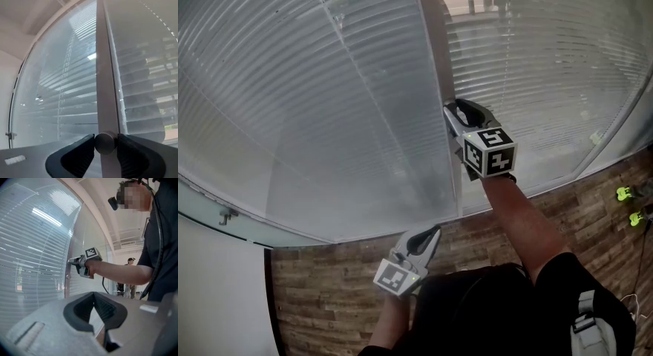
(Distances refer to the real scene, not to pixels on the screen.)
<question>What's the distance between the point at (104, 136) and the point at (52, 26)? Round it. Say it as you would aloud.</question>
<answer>forty-eight inches</answer>
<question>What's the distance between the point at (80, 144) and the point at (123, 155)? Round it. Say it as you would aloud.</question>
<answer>two inches</answer>
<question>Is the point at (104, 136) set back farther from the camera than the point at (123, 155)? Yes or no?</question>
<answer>yes</answer>
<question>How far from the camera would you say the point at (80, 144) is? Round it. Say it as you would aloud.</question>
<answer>three inches</answer>
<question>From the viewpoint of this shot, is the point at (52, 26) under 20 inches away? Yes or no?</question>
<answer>no</answer>
